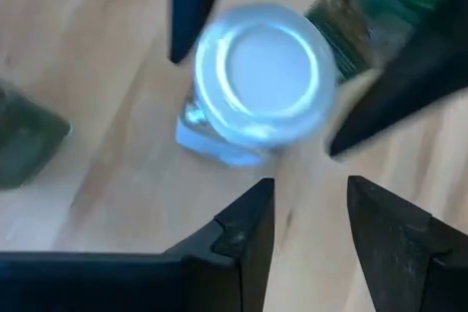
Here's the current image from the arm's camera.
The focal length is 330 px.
Input: Is the white cap located at (264, 64) small enough across to fit a 1.2 inches opening? Reply YES or NO.
Output: NO
